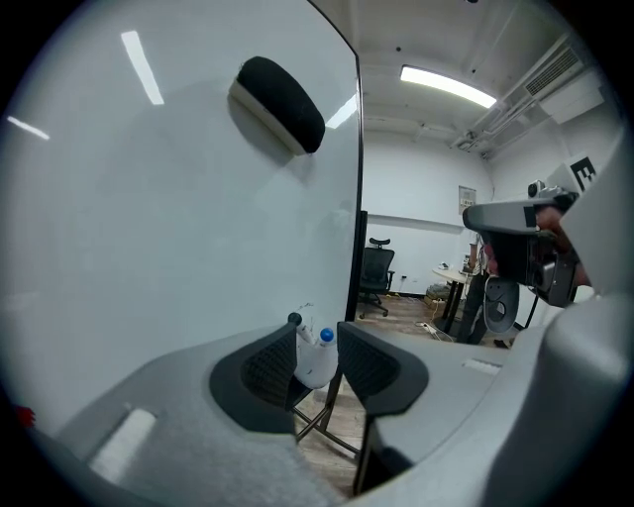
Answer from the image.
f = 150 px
Estimate depth: the cup @ (316, 366).
A: 0.101 m B: 0.182 m
B
So how far away from us is the point at (433, 293) in this picture?
A: 2.117 m B: 3.910 m
A
What's the distance from my viewpoint to the point at (305, 256)?
A: 0.059 m B: 0.030 m C: 0.219 m D: 0.113 m
C
